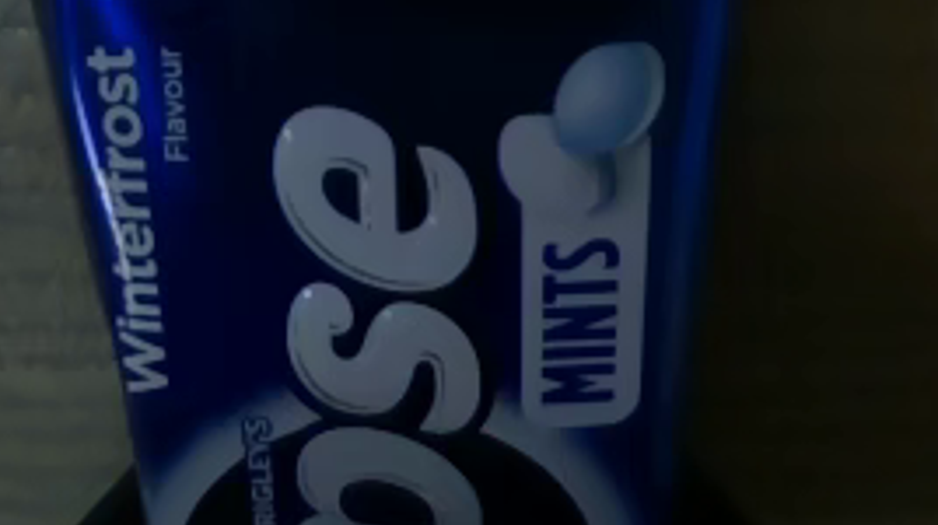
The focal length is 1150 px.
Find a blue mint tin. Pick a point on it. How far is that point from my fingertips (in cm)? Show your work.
Where the fingertips would meet: pixel (445, 468), depth ≈ 9.9 cm
Blue mint tin: pixel (397, 316), depth ≈ 6.5 cm
Ahead = object depth - fingertip depth = 6.5 - 9.9 = -3.4 cm
Right of the fingertips ≈ -0.3 cm
Down from the fingertips ≈ -1.9 cm
Straight-line distance = sqrt(ahead^2 + right^2 + down^2) = sqrt((-3.4)^2 + (-0.3)^2 + (-1.9)^2) = 3.9 cm
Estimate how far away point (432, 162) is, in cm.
6.2
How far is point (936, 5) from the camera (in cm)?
8.6
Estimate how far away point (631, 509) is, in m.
0.069
